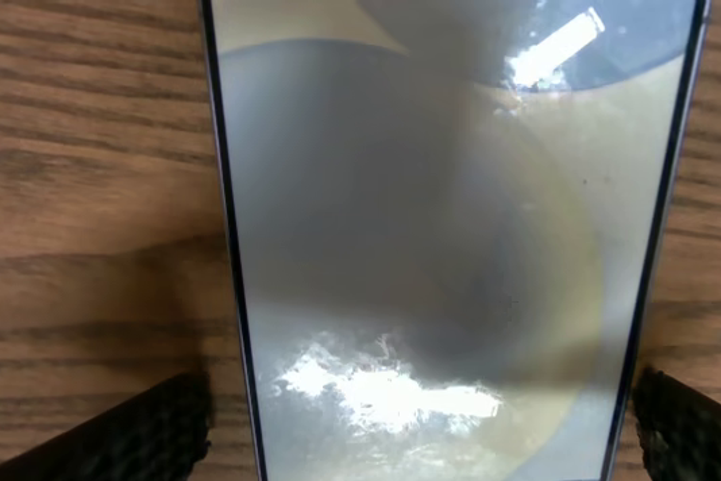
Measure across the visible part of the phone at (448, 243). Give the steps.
Physical span ≈ 8.2 cm
Edge pixels: (228, 243), (658, 243)
Apparent span = 658 - 228 = 430 px
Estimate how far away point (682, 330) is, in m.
0.091
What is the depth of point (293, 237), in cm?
8.2
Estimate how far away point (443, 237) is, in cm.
8.2
